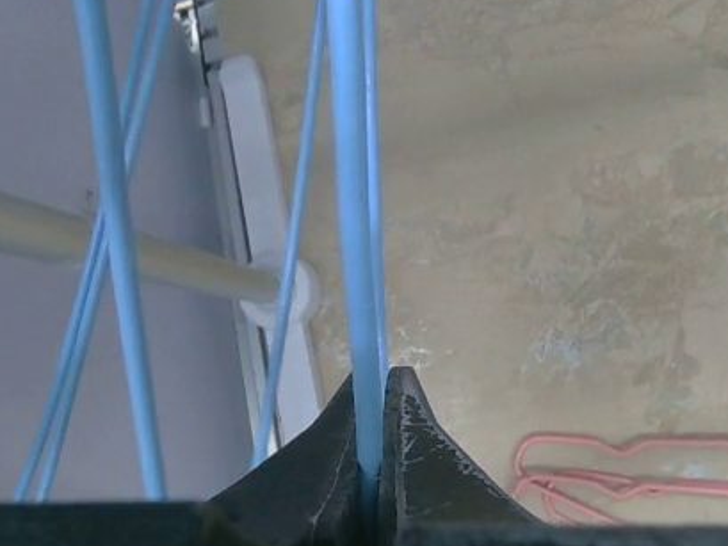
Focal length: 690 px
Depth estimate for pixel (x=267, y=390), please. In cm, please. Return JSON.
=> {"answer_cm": 51.5}
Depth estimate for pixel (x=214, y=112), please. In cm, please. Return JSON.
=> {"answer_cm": 56.8}
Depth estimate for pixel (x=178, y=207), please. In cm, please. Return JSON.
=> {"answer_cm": 53.5}
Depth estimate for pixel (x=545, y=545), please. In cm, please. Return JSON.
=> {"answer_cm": 3.2}
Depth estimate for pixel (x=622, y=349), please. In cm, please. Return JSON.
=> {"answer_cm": 48.8}
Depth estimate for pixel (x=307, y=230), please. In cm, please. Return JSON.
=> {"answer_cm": 54.7}
